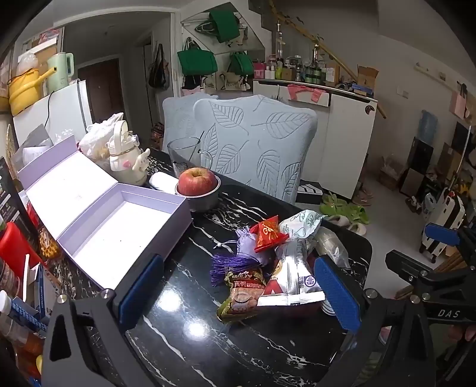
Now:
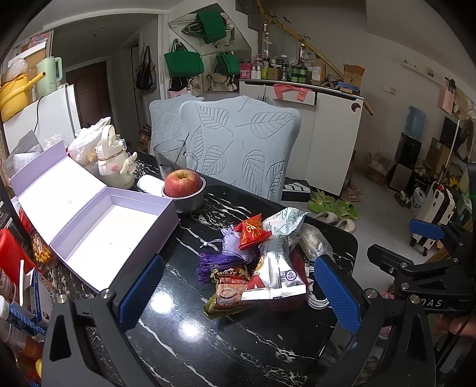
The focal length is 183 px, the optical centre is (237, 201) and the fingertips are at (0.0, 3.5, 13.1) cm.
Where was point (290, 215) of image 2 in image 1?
[308, 218]
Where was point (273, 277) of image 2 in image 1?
[291, 283]
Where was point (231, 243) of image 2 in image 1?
[246, 245]
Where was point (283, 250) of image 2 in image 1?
[302, 254]
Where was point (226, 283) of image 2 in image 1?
[241, 287]
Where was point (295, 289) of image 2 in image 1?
[314, 296]
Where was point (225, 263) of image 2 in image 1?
[240, 265]
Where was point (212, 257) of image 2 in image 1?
[227, 259]
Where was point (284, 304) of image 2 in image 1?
[299, 310]
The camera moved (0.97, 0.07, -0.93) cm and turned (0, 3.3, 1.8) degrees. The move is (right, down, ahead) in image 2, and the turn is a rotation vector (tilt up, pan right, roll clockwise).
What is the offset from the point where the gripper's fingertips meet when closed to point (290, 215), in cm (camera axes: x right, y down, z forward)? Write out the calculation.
Match in image 1: (308, 218)
Lens distortion: small
Corrected for the turn = (308, 218) rotated by (0, -3.3, -1.8) degrees = (297, 216)
Parallax in x = 297 - 290 = 7 px, too small to triangulate
Depth ≈ 28.1 cm
Right of the camera ≈ 8.5 cm
Down from the camera ≈ 2.3 cm
From the fingertips = (right, down, depth) - fingertips = (8.5, 2.3, 28.1) - (0.0, 3.5, 13.1) = (8.5, -1.2, 15.0) cm
Would closing now pinch that exact spot? no
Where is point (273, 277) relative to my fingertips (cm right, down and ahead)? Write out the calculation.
Match in image 1: (291, 283)
Lens distortion: too large to triangulate
Depth ≈ 17.7 cm
Right of the camera ≈ 3.8 cm
Down from the camera ≈ 8.0 cm
From the fingertips = (right, down, depth) - fingertips = (3.8, 8.0, 17.7) - (0.0, 3.5, 13.1) = (3.8, 4.5, 4.6) cm
Would closing now pinch that exact spot? no
